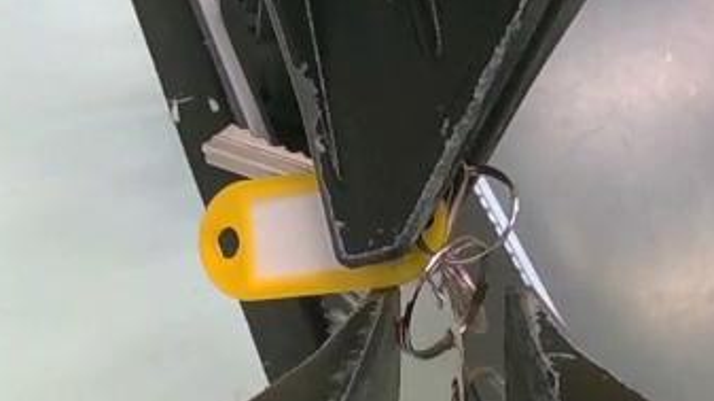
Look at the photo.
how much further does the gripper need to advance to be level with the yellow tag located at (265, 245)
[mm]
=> Approx. 8 mm.
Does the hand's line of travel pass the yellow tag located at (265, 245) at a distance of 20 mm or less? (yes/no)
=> no
